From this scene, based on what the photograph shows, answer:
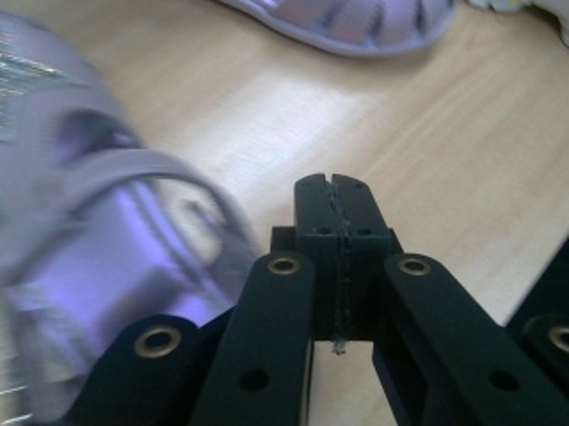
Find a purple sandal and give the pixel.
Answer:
(59, 220)

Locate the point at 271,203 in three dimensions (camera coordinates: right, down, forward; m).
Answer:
(-0.005, -0.004, 0.160)

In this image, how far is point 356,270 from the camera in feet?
0.280

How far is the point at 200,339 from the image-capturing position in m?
0.063

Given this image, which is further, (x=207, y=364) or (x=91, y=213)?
(x=91, y=213)

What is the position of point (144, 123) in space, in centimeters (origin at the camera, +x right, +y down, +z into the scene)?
(-5.7, -3.7, 16.2)

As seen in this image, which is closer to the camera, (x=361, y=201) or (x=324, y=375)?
(x=361, y=201)

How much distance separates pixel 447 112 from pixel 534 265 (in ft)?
0.272

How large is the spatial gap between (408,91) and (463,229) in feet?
0.239

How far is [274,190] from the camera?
0.161 meters

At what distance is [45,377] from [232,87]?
127 millimetres

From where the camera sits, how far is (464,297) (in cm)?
6.7

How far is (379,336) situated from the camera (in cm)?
8.2

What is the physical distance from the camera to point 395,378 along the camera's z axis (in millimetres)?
73

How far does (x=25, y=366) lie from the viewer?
0.122 meters

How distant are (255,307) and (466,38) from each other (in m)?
0.206

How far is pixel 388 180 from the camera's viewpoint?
0.561 feet

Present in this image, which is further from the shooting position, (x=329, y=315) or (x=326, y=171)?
(x=326, y=171)
